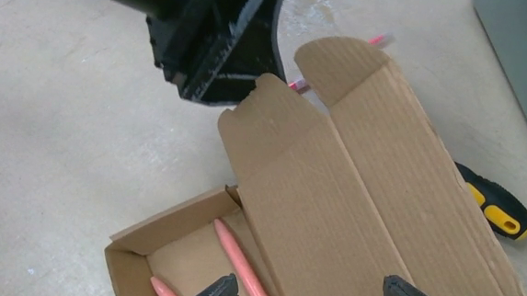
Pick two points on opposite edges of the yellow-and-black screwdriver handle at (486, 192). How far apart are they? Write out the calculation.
Actual size ≈ 7.1 cm
Edges: (463, 165), (525, 237)
Apparent size = √((525 − 463)² + (237 − 165)²) = 95 px
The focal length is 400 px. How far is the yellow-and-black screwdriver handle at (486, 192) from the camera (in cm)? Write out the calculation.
Depth = focal length × actual size / apparent size = 400 × 7.1 / 95 = 29.9 cm
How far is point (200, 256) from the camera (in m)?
0.33
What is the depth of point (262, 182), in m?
0.27
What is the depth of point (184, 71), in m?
0.23
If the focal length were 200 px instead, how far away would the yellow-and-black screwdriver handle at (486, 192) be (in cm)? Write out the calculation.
Depth = focal length × actual size / apparent size = 200 × 7.1 / 95 = 14.9 cm
